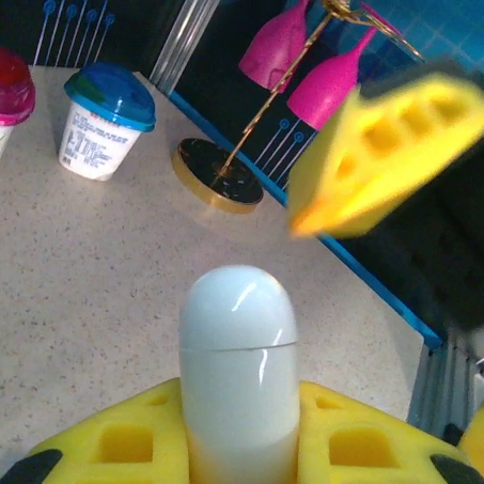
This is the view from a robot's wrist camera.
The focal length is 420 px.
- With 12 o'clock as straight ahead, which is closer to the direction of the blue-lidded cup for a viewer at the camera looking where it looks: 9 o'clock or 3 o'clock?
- 9 o'clock
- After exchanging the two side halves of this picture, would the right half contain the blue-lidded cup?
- Yes
